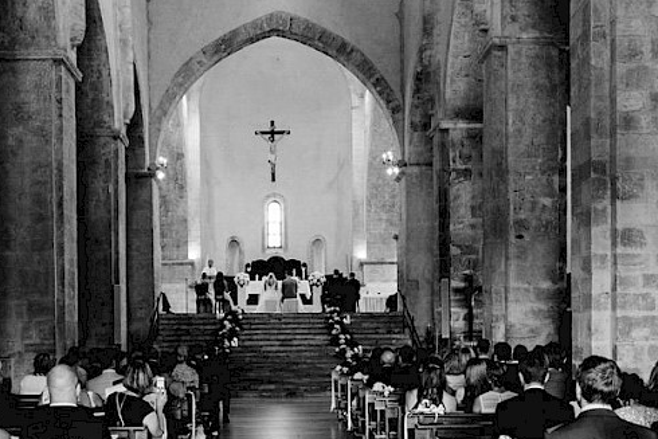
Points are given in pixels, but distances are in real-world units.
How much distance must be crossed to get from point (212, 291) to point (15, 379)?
20.1 metres

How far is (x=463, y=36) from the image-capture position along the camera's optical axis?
70.1ft

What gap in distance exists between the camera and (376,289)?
36730mm

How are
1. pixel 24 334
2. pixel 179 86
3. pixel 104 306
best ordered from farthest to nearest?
pixel 179 86 → pixel 104 306 → pixel 24 334

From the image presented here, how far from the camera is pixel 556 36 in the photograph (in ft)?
52.5

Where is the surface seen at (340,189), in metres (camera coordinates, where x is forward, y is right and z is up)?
(43.16, 0.38, 1.01)

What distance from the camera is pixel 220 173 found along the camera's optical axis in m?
44.7

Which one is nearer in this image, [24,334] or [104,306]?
[24,334]

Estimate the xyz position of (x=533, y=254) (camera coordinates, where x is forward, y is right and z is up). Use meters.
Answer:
(15.70, 2.54, -0.44)

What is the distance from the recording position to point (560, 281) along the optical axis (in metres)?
16.1

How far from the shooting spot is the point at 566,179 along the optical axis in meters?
18.2

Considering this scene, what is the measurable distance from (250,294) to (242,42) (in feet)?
30.8

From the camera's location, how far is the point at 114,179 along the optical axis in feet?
71.5

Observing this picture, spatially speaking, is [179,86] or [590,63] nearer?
[590,63]

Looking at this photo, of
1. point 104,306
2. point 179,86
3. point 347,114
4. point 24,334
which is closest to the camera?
point 24,334

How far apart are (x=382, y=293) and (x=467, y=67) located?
15853 millimetres

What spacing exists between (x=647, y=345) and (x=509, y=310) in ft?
14.9

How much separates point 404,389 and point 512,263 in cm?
393

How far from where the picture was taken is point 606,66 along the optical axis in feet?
36.9

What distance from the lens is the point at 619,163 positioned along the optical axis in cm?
1113

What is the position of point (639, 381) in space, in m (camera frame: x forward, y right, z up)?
(9.76, 2.39, -1.26)

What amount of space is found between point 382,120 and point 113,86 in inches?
617

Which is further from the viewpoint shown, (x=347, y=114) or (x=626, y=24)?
(x=347, y=114)
